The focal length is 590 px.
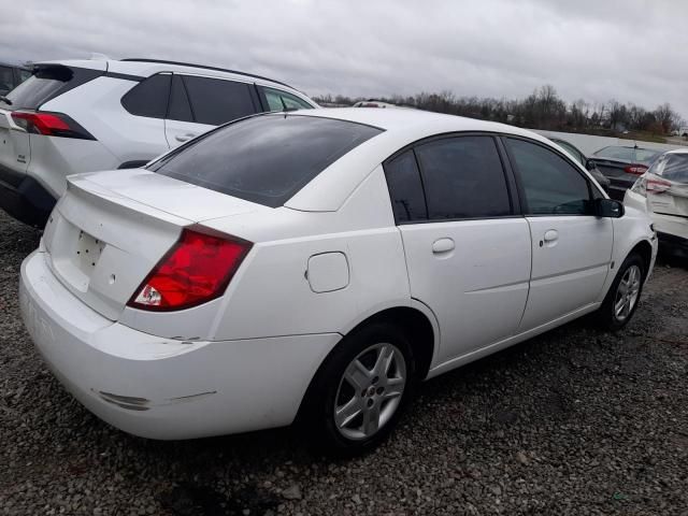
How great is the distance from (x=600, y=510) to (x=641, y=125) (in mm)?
51141

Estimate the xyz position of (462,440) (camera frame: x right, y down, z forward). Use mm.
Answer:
(582, 892, 2867)

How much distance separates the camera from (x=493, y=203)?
308cm

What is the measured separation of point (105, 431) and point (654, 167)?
23.0 ft

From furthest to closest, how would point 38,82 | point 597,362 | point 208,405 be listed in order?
point 38,82, point 597,362, point 208,405

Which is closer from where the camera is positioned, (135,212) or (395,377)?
(135,212)

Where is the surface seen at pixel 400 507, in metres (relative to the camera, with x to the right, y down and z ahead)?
(0.23, 1.01, 2.36)

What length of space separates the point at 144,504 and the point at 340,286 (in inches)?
43.8

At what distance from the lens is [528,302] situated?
129 inches

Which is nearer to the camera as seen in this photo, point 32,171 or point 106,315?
point 106,315

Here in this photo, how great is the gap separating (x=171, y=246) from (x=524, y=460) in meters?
1.89

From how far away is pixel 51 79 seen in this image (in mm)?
4887

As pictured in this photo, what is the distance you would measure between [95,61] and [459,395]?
408cm

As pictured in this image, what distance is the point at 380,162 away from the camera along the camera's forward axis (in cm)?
255

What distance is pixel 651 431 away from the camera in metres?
3.10

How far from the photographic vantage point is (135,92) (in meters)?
5.06

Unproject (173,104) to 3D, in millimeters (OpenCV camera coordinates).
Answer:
(-1545, -1389, 5309)

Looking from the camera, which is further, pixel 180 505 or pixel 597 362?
pixel 597 362

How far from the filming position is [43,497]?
2.21 m

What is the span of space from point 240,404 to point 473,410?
1518 millimetres

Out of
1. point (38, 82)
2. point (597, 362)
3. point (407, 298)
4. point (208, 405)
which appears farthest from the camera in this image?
point (38, 82)

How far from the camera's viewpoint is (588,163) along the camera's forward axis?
30.5ft

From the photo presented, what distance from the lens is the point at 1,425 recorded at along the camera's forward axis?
2.63m
